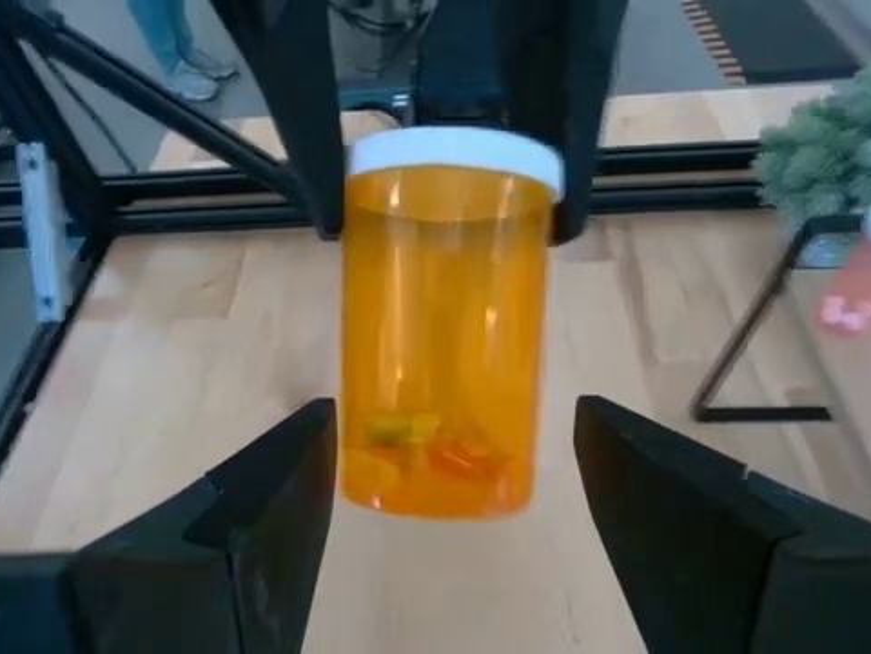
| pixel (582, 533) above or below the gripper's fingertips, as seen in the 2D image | below |
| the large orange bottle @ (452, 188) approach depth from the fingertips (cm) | 0.5 |
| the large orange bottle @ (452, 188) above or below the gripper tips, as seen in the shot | above |
